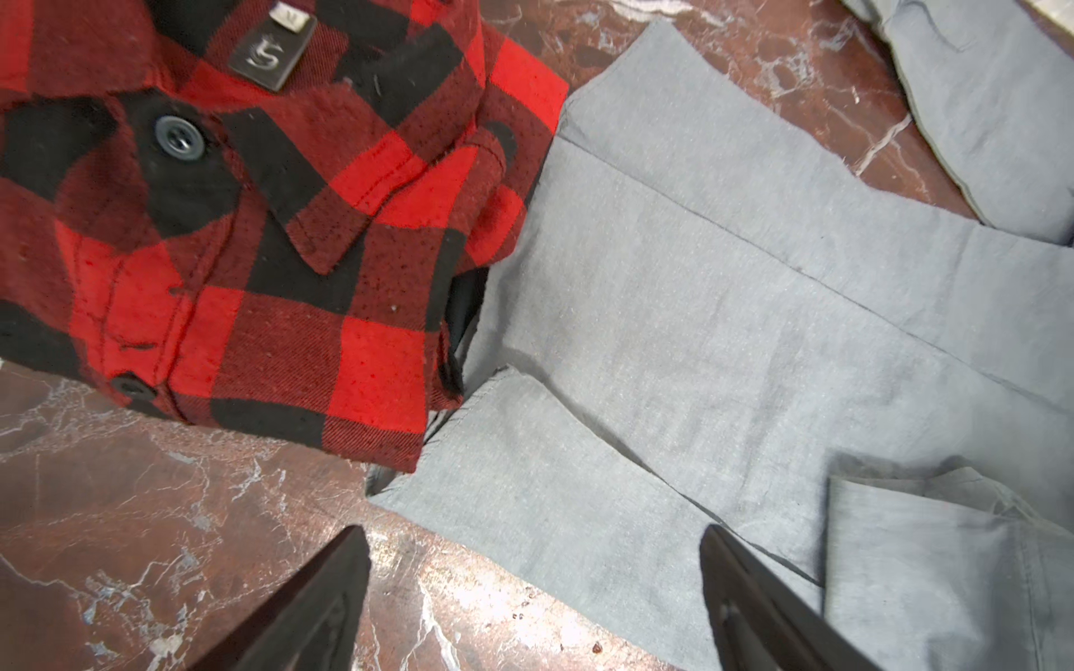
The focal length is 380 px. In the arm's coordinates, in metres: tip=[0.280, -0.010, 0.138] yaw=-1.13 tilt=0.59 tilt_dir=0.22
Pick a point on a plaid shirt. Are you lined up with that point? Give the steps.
Plaid shirt: at (232, 285)
Where the gripper would land: (500, 459)
Error right in the picture ≈ -0.100 m
Error up in the picture ≈ 0.072 m
Picture right, in the arm's axes = (cos(yaw), sin(yaw)) = (cos(-1.13), sin(-1.13)) = (0.427, -0.904)
Picture up, in the arm's axes = (-sin(yaw), cos(yaw)) = (0.904, 0.427)
Move = error right × picture right + error up × picture up = -0.100 × (0.427, -0.904) + 0.072 × (0.904, 0.427) = (0.022, 0.121) m
Target = tip + move = (0.280, -0.010) + (0.022, 0.121) = (0.302, 0.111) m
Distance to move = √(0.022² + 0.121²) = 0.123 m
Lined up (within 0.02 m)? 0.123 ≥ 0.02, so no
